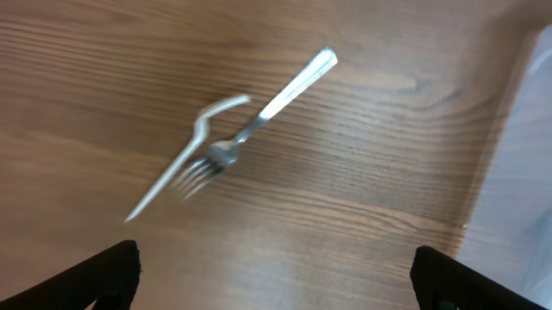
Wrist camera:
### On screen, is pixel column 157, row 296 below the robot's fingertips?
Yes.

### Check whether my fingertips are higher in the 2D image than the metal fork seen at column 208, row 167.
No.

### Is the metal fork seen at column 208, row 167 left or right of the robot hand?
Left.

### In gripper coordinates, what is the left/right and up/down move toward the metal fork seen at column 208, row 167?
Left by 6.5 cm; down by 5.5 cm.

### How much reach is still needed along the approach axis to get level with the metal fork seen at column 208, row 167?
16.4 cm.

